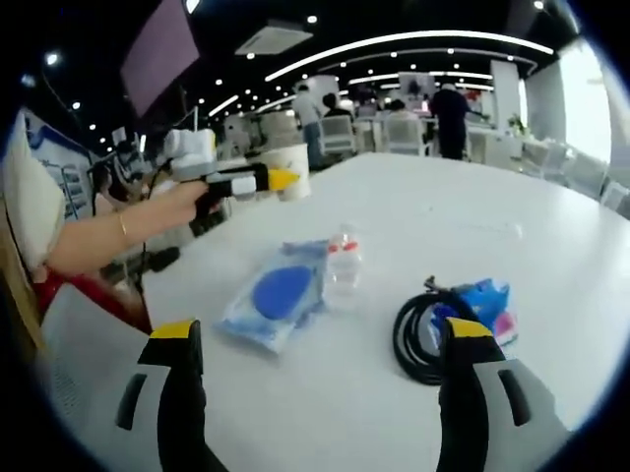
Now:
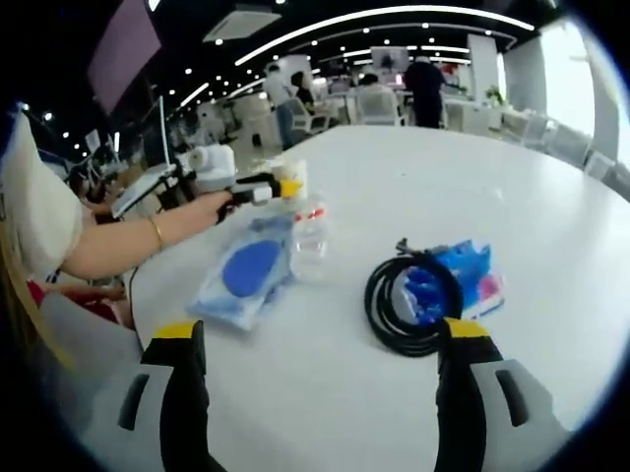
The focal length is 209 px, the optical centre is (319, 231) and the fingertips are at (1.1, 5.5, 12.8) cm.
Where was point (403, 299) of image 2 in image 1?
[428, 333]
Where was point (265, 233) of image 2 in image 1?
[296, 258]
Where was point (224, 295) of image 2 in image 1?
[254, 316]
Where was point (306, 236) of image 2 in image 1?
[341, 268]
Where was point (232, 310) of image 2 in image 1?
[263, 332]
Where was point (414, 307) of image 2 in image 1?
[437, 340]
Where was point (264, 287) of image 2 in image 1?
[294, 312]
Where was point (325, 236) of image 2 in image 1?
[358, 269]
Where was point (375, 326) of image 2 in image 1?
[401, 357]
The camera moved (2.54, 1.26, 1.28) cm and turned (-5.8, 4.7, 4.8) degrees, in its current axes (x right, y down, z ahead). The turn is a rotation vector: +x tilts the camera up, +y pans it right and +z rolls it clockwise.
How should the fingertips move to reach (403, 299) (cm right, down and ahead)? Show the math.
Same point in image 1: (428, 333)
Lens distortion: too large to triangulate
Depth ≈ 18.3 cm
Right of the camera ≈ 8.0 cm
Down from the camera ≈ 6.5 cm
Offset = (right, down, depth) - fingertips = (8.0, 6.5, 18.3) - (1.1, 5.5, 12.8) = (6.9, 1.0, 5.5) cm
Between the fingers? no
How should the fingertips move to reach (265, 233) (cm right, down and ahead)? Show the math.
Same point in image 1: (296, 258)
Lens distortion: too large to triangulate
Depth ≈ 34.9 cm
Right of the camera ≈ -9.3 cm
Down from the camera ≈ 0.3 cm
Offset = (right, down, depth) - fingertips = (-9.3, 0.3, 34.9) - (1.1, 5.5, 12.8) = (-10.4, -5.2, 22.1) cm
Between the fingers? no
